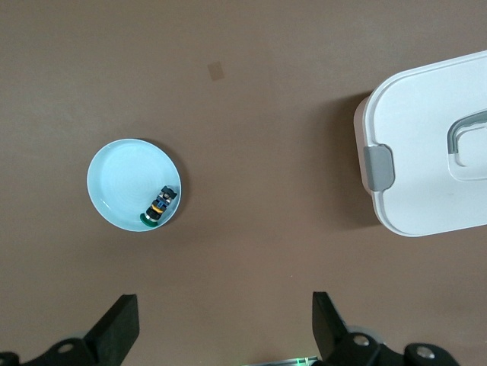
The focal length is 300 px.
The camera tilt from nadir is 13°.
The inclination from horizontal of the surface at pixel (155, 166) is 3°.
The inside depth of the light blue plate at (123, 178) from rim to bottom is 15 millimeters.
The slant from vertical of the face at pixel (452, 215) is 87°.
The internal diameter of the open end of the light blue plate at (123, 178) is 176 millimeters.
